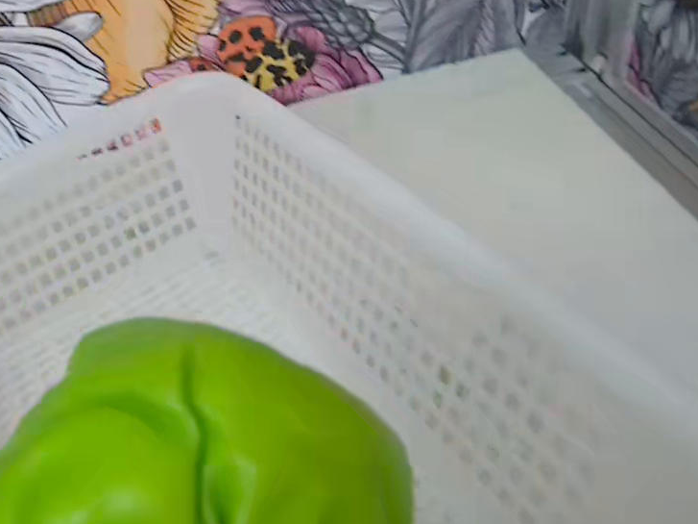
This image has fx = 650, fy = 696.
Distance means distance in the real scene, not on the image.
- Quick check: how far is the spot at (120, 148) from the spot at (433, 295)? Answer in a sentence.
- The straight-line distance between the spot at (120, 148) and the spot at (433, 295) is 20.7 centimetres.
- What's the distance to the spot at (120, 148) from the camera position? Answer in a sentence.
- From where the picture was taken, the spot at (120, 148) is about 37.9 centimetres away.
- Which is the far one, the spot at (433, 295) or the spot at (221, 6)? Answer in a sentence.
- Of the pair the spot at (433, 295) and the spot at (221, 6), the one farther out is the spot at (221, 6).
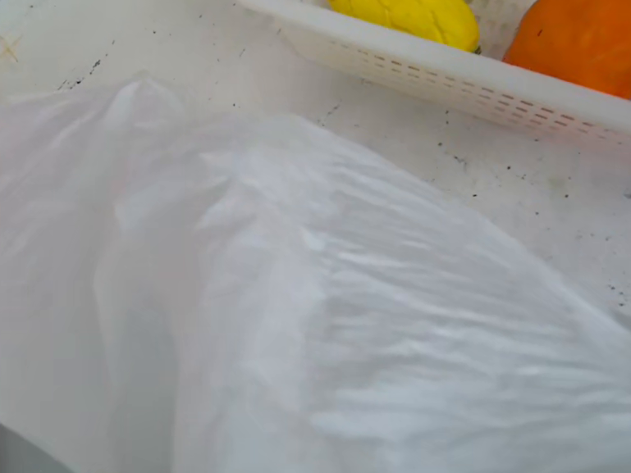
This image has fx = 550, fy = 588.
- Quick check: how far is the spot at (436, 64) from the orange fruit at (582, 36)? Answer in a sentence.
- The straight-line distance between the spot at (436, 64) and the orange fruit at (582, 36) is 8.8 centimetres.
- What's the distance to the orange fruit at (582, 36) from the camera position? Answer in a sentence.
- From where the picture was taken, the orange fruit at (582, 36) is about 33.8 centimetres away.
- Which is the far one, the spot at (589, 188) or the spot at (436, 64)? Answer in a sentence.
- Of the pair the spot at (589, 188) and the spot at (436, 64), the one farther out is the spot at (589, 188).
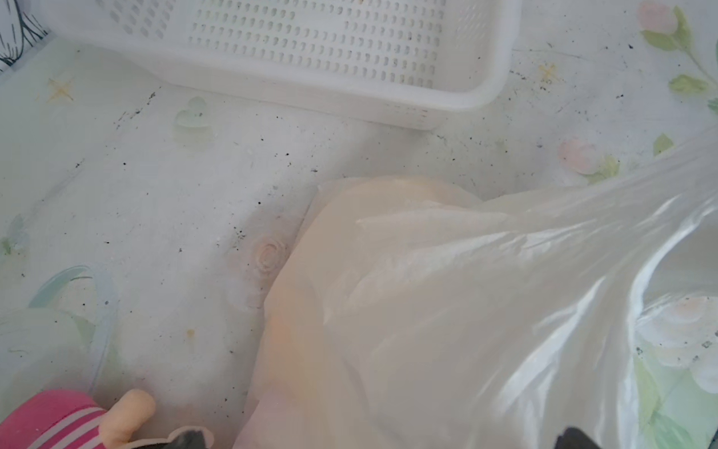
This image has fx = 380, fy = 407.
- Quick check: how far is the spot at (78, 384) from the spot at (64, 189)? Answer in a sentence.
- The straight-line distance between the spot at (78, 384) and the spot at (64, 189) is 16.6 centimetres.
- What's the distance to the spot at (78, 384) from the camera position? Answer in a sentence.
- From where the picture was taken, the spot at (78, 384) is about 33.0 centimetres away.
- Which is the far one, the spot at (650, 124) or the spot at (492, 10)? Answer in a sentence.
- Of the pair the spot at (650, 124) and the spot at (492, 10), the one farther out is the spot at (650, 124).
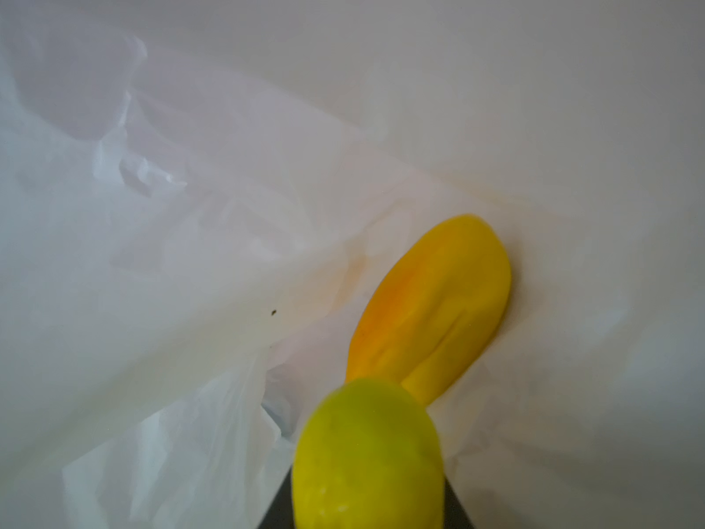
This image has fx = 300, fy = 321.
- Quick check: how far is the spot at (670, 348) from the spot at (634, 171)? Answer in a sentence.
- The straight-line distance between the spot at (670, 348) and the spot at (634, 171) is 5.7 centimetres.
- What's the distance to the spot at (659, 376) from the camera position? Answer in a sentence.
- From where the picture was taken, the spot at (659, 376) is about 6.8 centimetres away.
- Which is the far one, the spot at (535, 315) or the spot at (670, 348)? Answer in a sentence.
- Of the pair the spot at (535, 315) and the spot at (670, 348), the one farther out is the spot at (535, 315).
